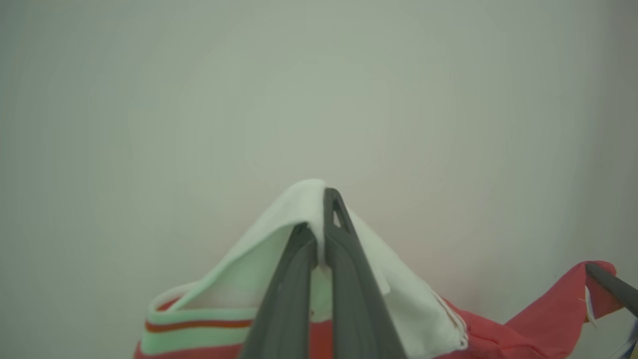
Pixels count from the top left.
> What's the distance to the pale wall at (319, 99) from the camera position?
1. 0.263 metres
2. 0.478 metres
1
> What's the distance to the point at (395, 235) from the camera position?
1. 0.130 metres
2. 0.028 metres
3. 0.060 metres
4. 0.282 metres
4
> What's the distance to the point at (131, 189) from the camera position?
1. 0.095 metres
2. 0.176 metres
2
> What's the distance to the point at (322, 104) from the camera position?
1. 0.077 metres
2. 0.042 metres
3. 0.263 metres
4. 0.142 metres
3
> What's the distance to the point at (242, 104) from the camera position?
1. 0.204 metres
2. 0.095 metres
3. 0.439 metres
1
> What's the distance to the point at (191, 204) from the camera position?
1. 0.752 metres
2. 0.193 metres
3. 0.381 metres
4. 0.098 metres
2
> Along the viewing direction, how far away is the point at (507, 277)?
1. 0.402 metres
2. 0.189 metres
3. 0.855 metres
1
